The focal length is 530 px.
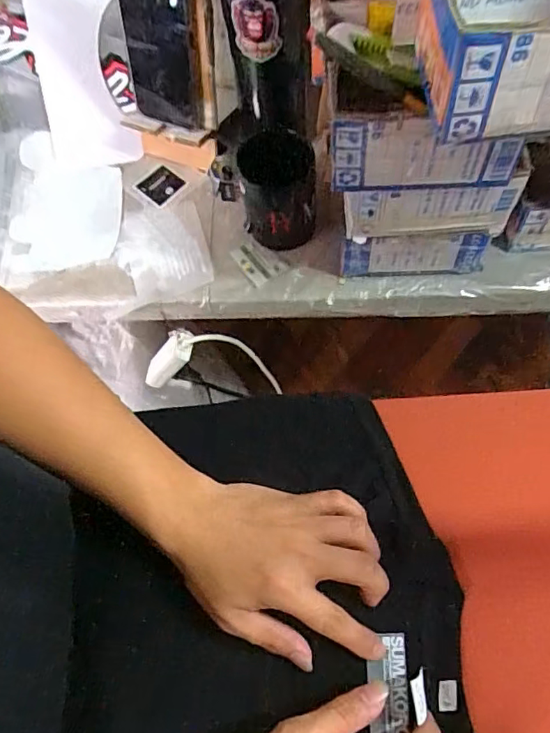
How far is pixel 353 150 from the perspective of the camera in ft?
1.402

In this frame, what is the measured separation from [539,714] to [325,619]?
0.164m

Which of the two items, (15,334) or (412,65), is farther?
(412,65)

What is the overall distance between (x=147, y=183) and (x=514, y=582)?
0.616m

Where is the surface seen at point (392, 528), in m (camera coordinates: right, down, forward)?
(0.086, 0.120, 0.368)

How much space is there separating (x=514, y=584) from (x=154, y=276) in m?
0.505

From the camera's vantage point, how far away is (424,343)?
39.20 inches

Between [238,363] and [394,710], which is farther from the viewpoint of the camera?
[238,363]

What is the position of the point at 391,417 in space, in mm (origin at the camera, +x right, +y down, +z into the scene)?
(93, 42, 409)

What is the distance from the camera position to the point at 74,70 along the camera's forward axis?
0.803 metres

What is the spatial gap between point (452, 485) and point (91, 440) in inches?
10.00

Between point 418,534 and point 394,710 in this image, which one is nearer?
point 394,710

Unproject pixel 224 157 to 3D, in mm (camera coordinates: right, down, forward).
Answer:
(-57, -243, 681)

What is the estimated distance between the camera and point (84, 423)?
1.132 feet

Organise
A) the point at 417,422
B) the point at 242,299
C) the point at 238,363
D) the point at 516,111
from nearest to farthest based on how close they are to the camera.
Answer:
the point at 516,111 < the point at 417,422 < the point at 242,299 < the point at 238,363

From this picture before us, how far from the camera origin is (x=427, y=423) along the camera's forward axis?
40.0 cm

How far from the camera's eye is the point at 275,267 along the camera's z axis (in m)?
0.631

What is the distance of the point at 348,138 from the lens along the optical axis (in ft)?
1.363

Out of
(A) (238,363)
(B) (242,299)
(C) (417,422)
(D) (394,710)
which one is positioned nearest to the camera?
(D) (394,710)

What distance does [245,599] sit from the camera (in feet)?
1.048

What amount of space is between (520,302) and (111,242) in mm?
489

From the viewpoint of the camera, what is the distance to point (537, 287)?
598 mm

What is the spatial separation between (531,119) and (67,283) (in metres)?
0.510
